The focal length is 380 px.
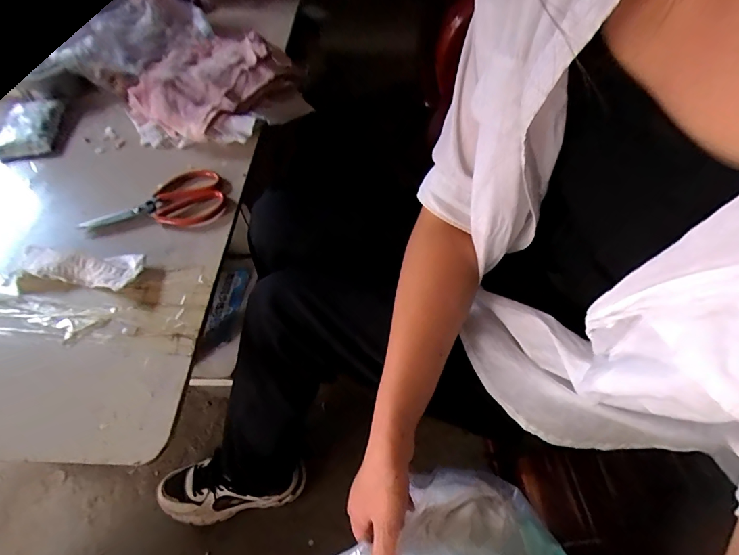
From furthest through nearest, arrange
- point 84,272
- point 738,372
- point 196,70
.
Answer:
point 196,70, point 84,272, point 738,372

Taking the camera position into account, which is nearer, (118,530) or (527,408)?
(527,408)

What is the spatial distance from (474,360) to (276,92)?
0.57 metres

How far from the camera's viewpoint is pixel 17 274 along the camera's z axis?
0.48 m

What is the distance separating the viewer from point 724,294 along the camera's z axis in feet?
0.61

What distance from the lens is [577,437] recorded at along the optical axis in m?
0.40

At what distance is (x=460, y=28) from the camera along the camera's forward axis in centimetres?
69.4

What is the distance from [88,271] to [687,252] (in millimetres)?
580

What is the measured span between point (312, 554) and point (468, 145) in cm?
73.1

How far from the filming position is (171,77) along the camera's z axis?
0.65m

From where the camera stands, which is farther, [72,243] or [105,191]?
[105,191]

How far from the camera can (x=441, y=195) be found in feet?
1.15

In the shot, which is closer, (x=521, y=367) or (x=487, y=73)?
(x=487, y=73)

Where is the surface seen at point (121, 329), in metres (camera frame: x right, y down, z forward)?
(-0.287, 0.061, 0.445)

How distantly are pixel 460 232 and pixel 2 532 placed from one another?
3.174 feet

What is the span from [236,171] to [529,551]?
2.031ft

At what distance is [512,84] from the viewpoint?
0.817 ft

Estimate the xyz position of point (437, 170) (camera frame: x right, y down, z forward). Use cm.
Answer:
(6.2, -9.8, 35.3)

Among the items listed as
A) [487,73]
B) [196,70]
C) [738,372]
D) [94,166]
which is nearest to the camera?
[738,372]

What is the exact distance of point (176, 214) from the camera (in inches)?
21.27

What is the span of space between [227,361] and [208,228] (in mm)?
335

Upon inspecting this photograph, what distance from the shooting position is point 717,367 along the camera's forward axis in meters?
0.19

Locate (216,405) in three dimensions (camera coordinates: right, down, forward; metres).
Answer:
(-0.330, 0.274, 0.825)
